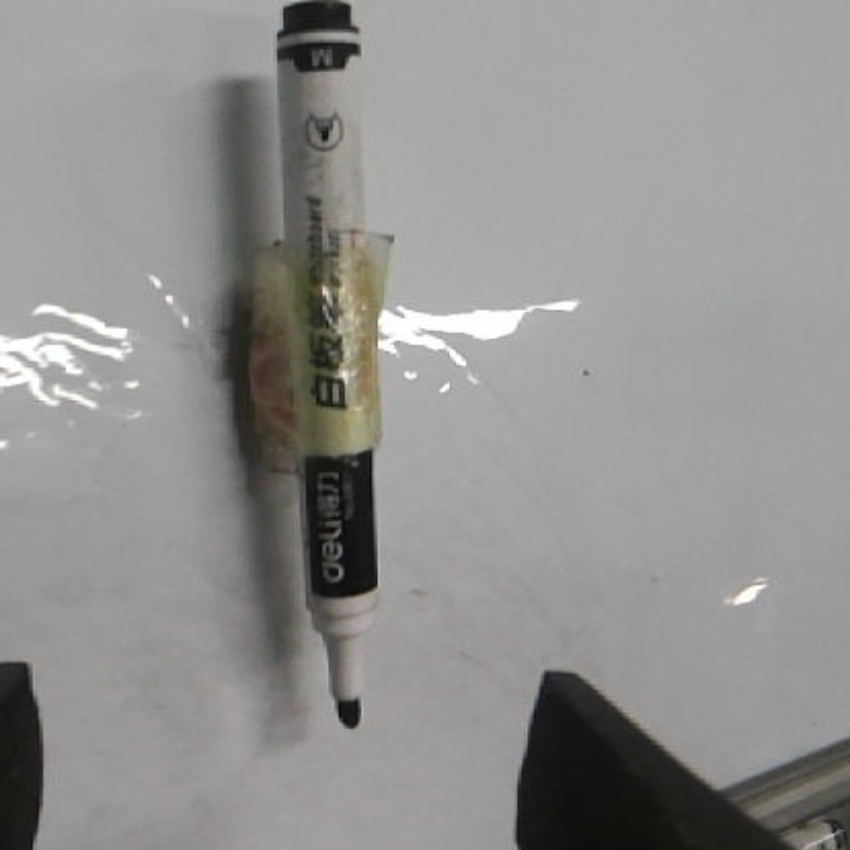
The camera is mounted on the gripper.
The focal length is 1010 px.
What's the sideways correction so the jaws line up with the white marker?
1.0 centimetres right.
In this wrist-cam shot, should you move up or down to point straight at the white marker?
Up.
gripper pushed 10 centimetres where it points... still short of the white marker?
No.
